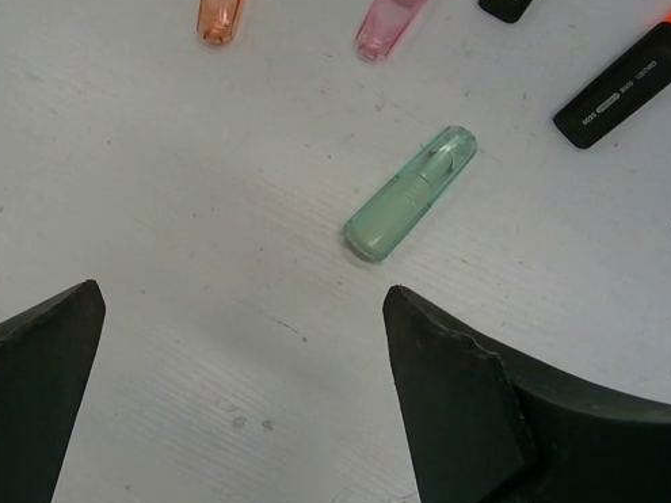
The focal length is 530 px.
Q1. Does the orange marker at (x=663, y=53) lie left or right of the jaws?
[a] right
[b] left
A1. a

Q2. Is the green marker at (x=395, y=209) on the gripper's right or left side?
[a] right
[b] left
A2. a

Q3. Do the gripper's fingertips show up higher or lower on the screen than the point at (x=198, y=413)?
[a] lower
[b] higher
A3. b

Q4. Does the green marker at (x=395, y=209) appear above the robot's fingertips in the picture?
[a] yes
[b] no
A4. a

